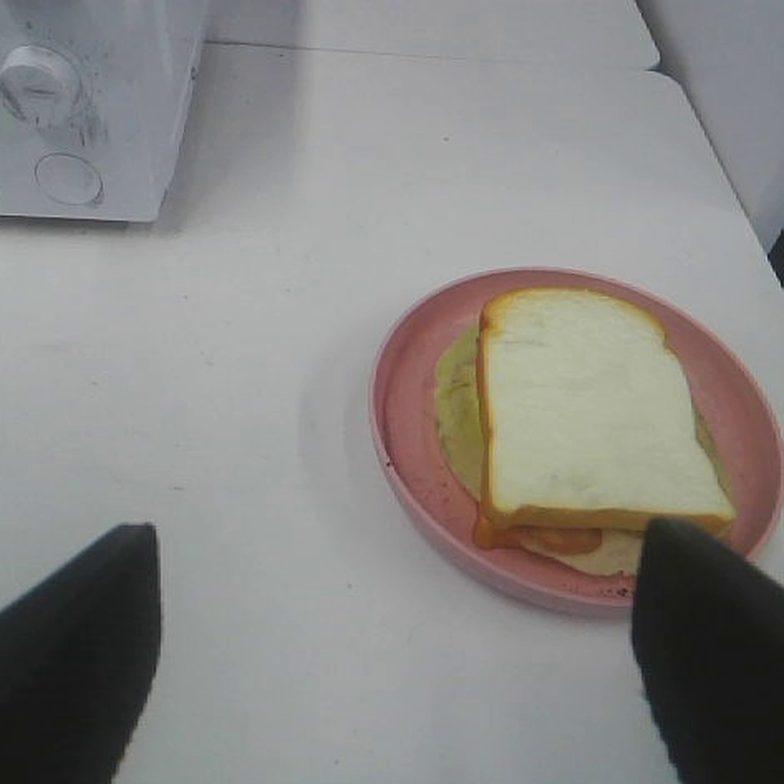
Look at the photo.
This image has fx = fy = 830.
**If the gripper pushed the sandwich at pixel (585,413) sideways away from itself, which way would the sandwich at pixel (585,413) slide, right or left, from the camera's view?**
right

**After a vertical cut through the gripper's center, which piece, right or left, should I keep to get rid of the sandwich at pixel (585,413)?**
left

